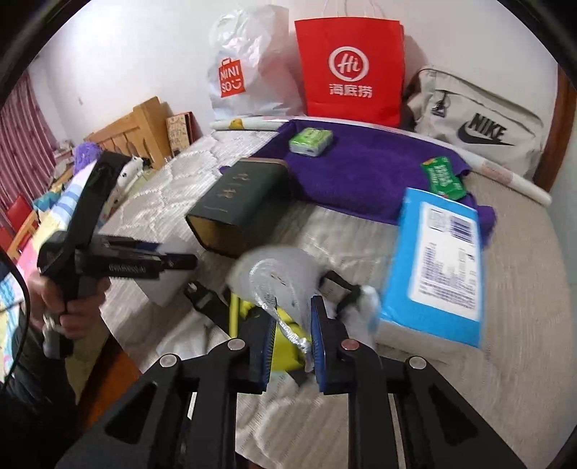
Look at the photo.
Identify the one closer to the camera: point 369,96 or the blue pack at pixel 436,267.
the blue pack at pixel 436,267
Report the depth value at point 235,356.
6.8 centimeters
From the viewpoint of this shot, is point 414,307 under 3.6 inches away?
no
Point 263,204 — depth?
23.4 centimeters
